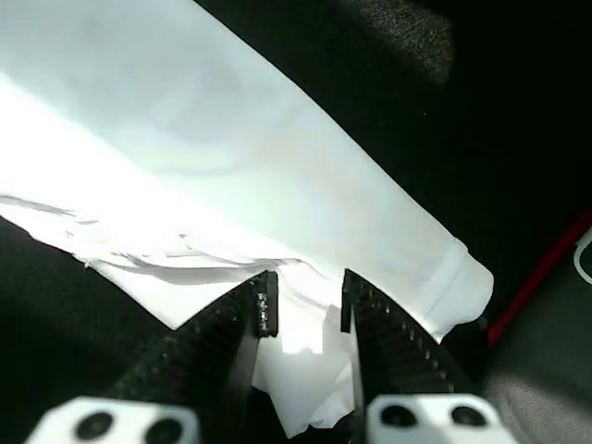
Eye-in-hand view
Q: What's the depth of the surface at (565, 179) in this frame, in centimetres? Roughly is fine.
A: 20 centimetres
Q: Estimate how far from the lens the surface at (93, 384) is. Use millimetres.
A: 219 millimetres
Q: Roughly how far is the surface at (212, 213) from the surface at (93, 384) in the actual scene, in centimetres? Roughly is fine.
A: 12 centimetres
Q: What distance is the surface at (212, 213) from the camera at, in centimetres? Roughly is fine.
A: 19 centimetres
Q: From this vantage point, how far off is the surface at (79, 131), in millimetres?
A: 189 millimetres
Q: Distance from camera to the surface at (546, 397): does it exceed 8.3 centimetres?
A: yes
